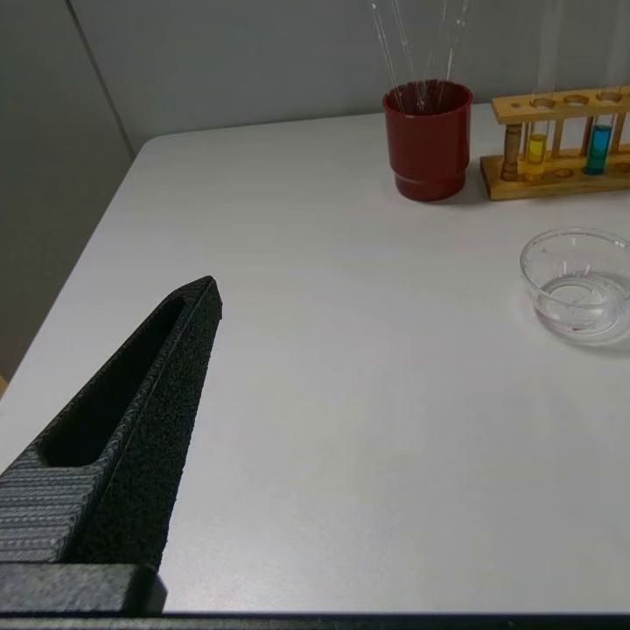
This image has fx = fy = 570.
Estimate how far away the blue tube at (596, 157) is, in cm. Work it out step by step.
True size ≈ 4.7 cm
Opposite edges: (593, 175), (603, 125)
Size in the image = √((603 - 593)² + (175 - 125)²) = 51 px
Depth = focal length × true size / size in the image = 570 × 4.7 / 51 = 52.5 cm
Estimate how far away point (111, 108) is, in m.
0.682
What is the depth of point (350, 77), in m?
0.675
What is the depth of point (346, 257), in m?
0.483
